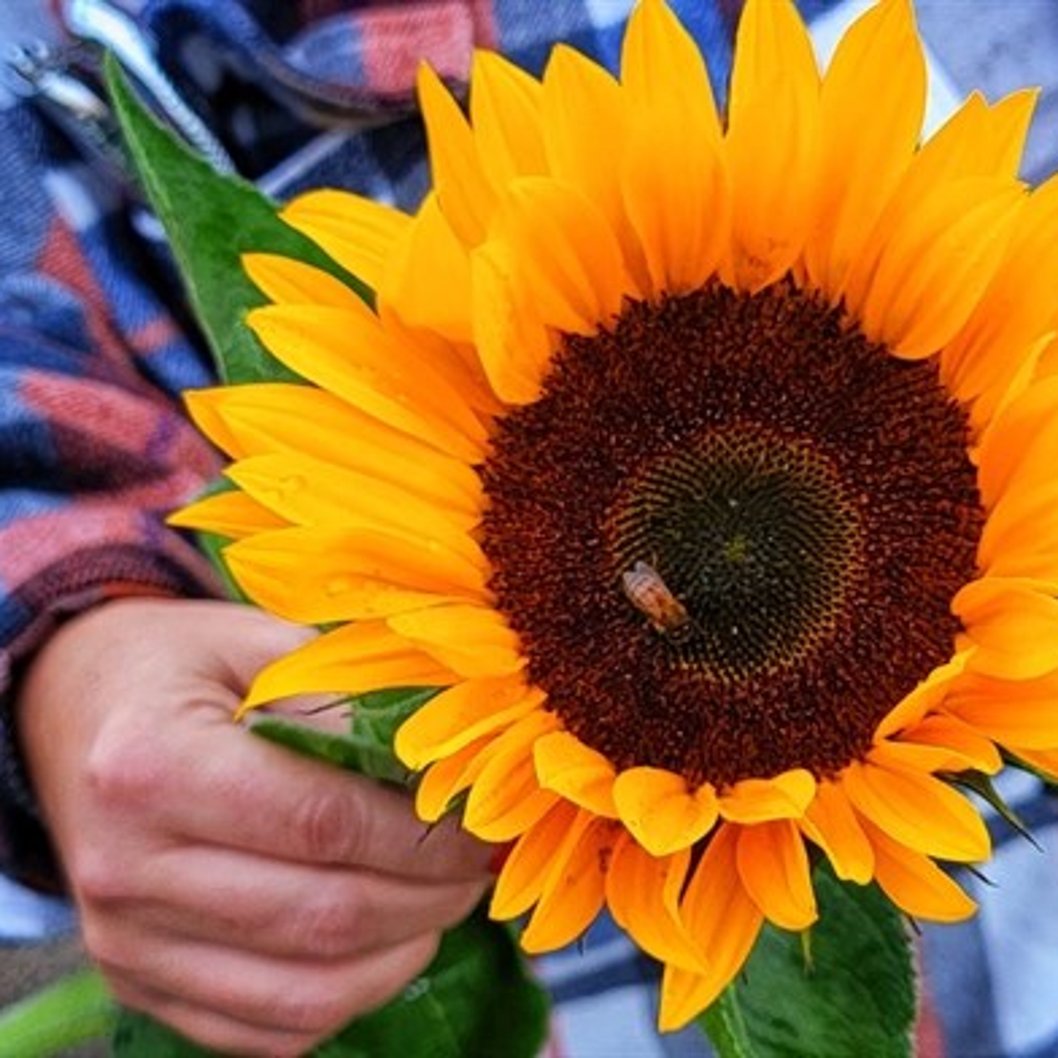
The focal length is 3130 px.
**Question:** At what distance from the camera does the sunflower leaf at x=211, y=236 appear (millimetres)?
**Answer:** 529 millimeters

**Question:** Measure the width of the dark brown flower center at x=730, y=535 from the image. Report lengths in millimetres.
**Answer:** 78 millimeters

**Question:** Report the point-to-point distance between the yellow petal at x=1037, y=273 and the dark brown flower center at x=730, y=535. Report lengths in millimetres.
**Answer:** 72 millimeters

